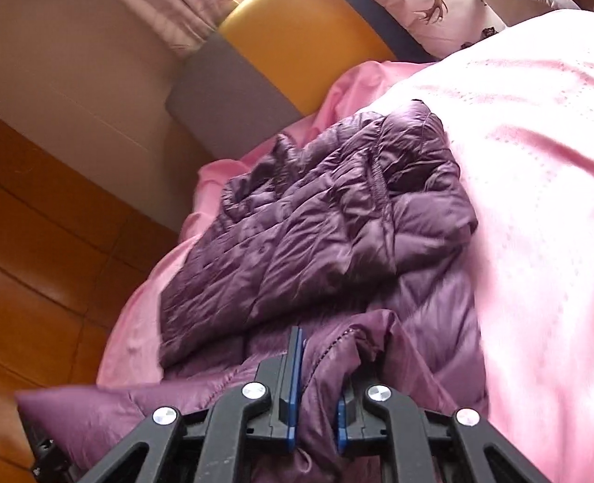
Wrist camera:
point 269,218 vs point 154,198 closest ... Point 269,218
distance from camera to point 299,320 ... 0.242m
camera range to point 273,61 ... 0.854m
